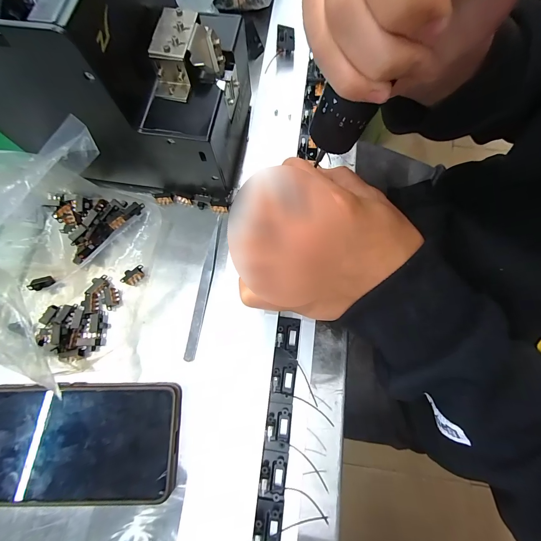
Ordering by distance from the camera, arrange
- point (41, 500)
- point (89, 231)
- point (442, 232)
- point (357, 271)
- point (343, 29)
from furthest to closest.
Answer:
point (442, 232), point (89, 231), point (41, 500), point (357, 271), point (343, 29)

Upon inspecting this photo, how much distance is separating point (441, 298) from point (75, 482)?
27.8 cm

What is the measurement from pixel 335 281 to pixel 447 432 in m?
0.12

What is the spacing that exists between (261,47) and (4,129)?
0.27m

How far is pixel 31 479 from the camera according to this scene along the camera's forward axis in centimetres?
19.9

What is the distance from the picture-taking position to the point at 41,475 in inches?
7.87

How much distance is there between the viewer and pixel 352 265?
17.0cm

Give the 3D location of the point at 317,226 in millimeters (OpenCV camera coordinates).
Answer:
(28, -26, 163)

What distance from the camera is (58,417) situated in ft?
0.69

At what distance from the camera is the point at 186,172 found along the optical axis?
0.866 feet

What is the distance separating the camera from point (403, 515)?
94.0cm

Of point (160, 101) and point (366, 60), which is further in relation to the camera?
point (160, 101)

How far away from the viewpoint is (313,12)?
0.13m

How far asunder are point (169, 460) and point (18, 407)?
0.413ft

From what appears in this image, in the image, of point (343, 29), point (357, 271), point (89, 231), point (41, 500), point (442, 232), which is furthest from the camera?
point (442, 232)

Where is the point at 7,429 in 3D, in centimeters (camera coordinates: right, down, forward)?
(-20.1, 12.2, 21.0)

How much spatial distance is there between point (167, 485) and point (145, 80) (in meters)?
0.30

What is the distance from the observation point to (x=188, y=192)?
0.878 feet

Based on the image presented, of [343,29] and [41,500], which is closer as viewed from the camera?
[343,29]

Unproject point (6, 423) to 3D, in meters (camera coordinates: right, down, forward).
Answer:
(-0.202, 0.117, 0.211)

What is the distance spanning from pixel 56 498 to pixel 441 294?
0.29 m

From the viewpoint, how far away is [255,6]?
33.1cm

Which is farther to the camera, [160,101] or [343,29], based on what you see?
[160,101]
